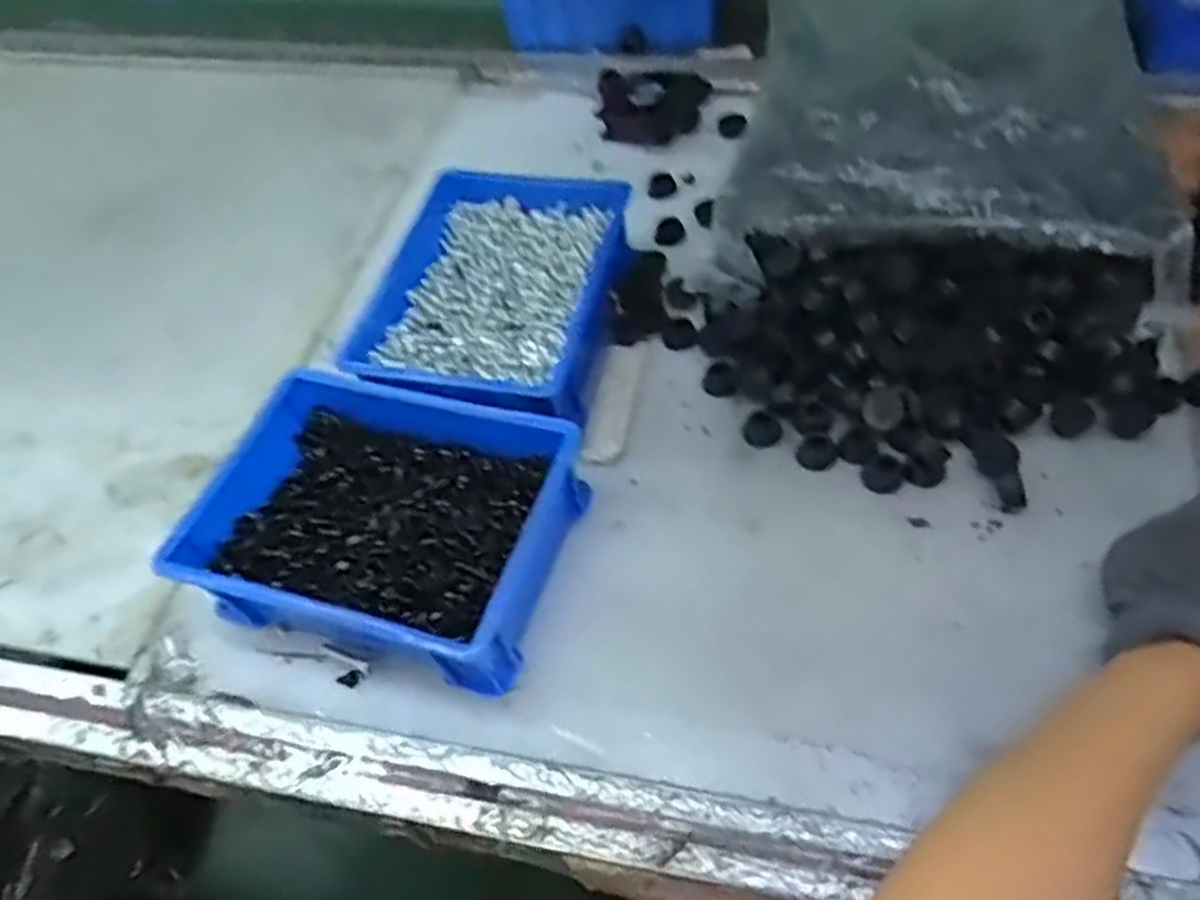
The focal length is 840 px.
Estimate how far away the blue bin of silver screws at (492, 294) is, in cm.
56.7
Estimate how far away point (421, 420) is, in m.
0.448
